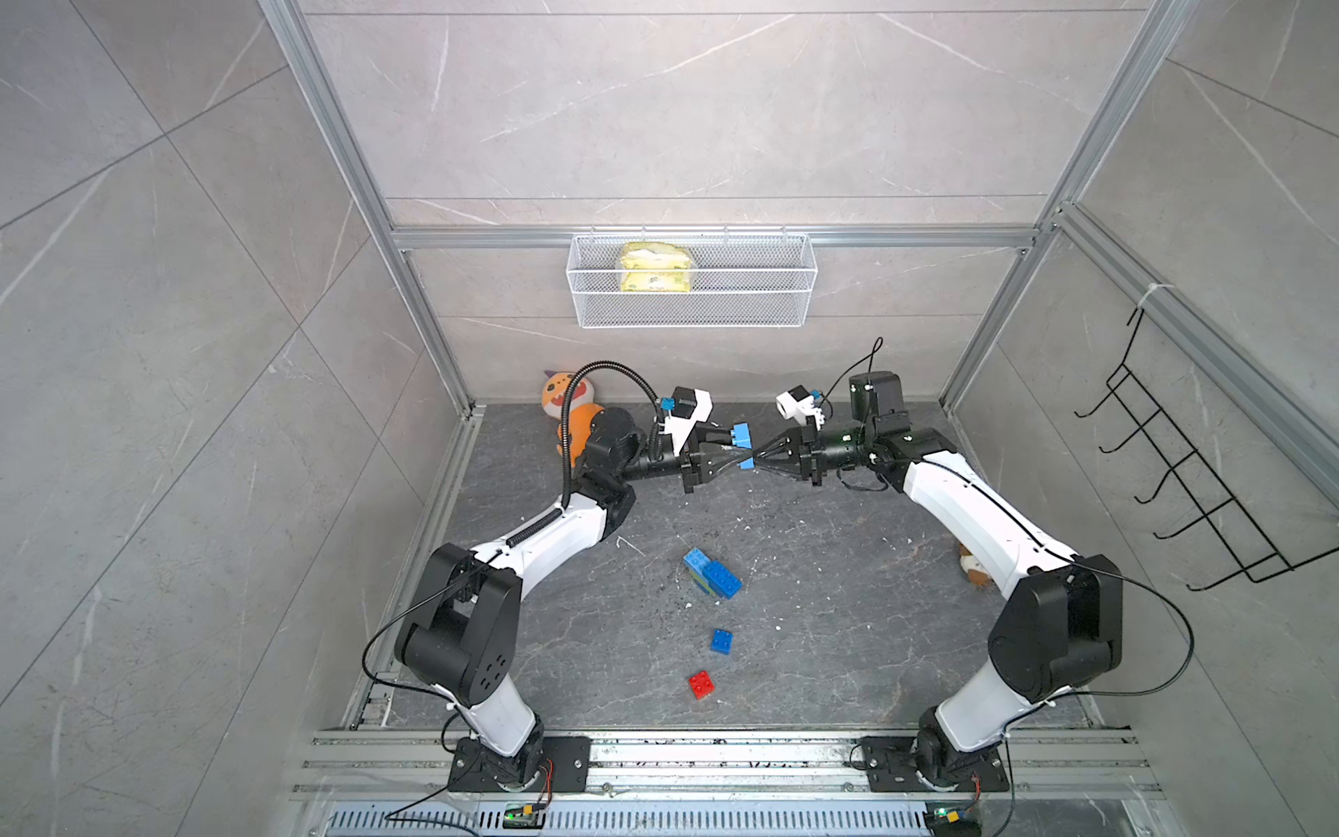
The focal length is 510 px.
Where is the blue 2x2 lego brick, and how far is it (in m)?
(722, 642), 0.852 m
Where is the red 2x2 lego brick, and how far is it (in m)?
(701, 683), 0.812 m
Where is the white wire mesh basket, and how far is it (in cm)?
(643, 282), 88.3 cm
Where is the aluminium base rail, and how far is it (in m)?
(330, 764), 0.771 m
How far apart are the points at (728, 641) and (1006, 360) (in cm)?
82.6
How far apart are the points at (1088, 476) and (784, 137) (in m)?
0.768
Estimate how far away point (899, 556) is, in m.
0.974
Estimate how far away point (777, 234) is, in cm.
91.7
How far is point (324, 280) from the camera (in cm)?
80.1
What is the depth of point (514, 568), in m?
0.493
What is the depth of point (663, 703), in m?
0.811
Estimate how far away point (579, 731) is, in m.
0.789
